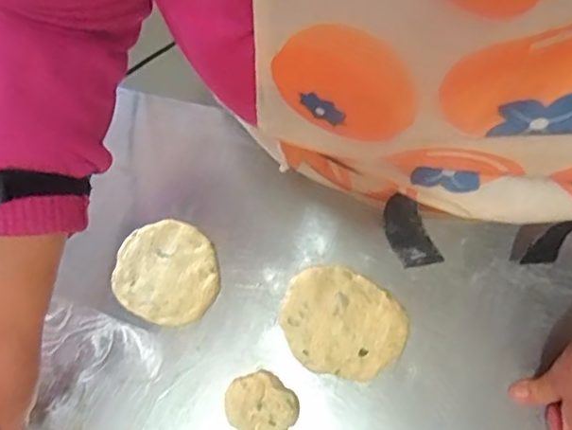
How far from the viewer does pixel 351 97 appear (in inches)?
10.03

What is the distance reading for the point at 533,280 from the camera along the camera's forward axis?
1.772 ft

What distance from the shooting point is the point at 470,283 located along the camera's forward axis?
0.546 metres

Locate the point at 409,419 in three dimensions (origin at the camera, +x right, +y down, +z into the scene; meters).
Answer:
(0.111, 0.182, 0.508)

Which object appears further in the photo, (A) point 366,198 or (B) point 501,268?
(B) point 501,268

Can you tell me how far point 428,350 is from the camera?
1.740 ft

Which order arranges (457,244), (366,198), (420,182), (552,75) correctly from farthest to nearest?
(457,244) → (366,198) → (420,182) → (552,75)

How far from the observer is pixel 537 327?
0.532 m

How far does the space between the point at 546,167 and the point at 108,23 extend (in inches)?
10.52

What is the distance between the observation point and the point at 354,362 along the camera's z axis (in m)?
0.514

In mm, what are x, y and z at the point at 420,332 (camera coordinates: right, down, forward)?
(126, 111, 536)

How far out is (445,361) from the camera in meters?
0.528

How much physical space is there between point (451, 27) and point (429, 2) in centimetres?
1.2

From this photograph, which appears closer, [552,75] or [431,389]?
[552,75]

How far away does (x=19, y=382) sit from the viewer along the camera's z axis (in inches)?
15.59

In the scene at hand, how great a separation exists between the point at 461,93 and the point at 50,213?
0.272m

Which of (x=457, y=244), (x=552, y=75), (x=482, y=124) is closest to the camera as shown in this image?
(x=552, y=75)

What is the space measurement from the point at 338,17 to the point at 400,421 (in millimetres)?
394

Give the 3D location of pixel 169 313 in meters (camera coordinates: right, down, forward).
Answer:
(-0.109, 0.092, 0.528)

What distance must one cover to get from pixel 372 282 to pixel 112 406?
10.43 inches

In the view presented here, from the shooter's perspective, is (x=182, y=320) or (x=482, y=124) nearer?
(x=482, y=124)

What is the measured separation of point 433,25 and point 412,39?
0.037 feet

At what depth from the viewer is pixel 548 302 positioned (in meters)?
0.535
